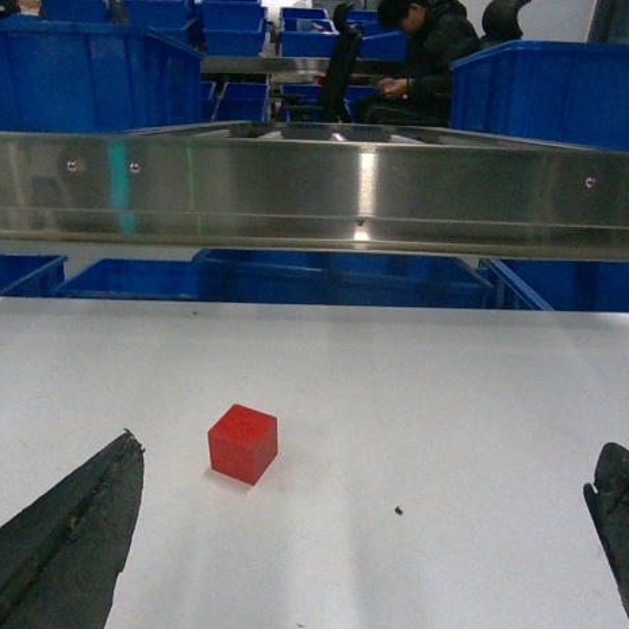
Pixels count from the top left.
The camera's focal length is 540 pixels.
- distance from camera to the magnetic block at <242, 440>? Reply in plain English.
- Estimated at 14.0 inches.
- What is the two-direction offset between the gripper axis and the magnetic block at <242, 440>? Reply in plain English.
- Go 2.4 inches to the left and 6.6 inches down.
